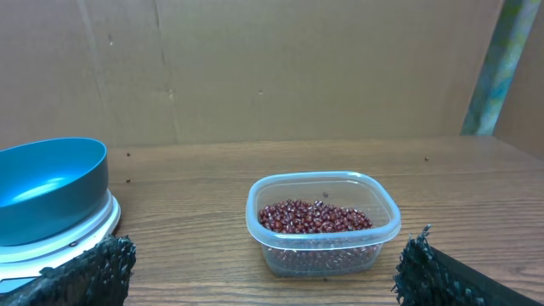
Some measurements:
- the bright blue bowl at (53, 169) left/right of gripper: left
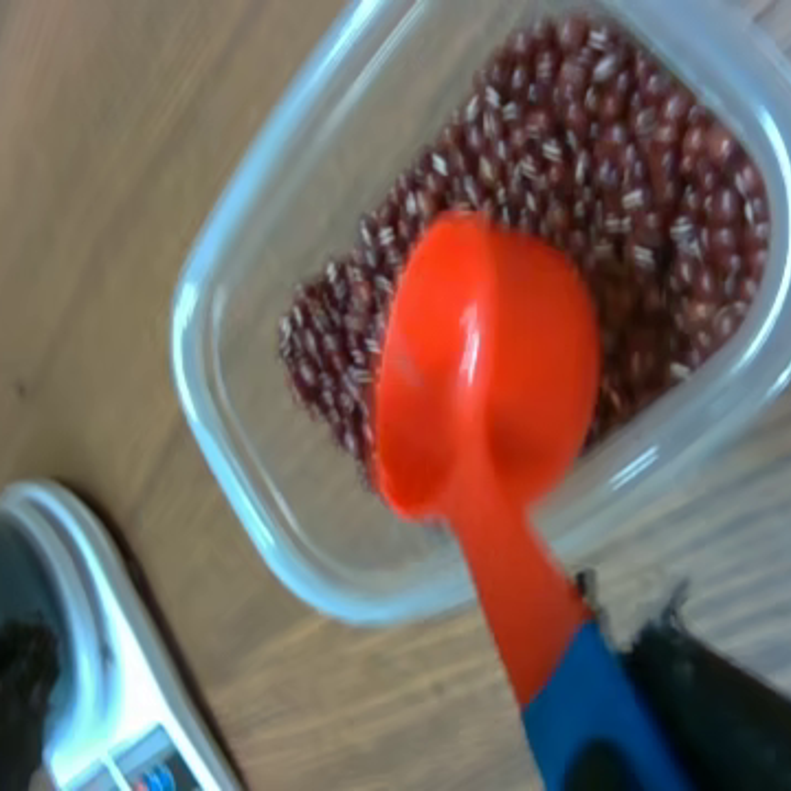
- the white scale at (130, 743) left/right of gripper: left
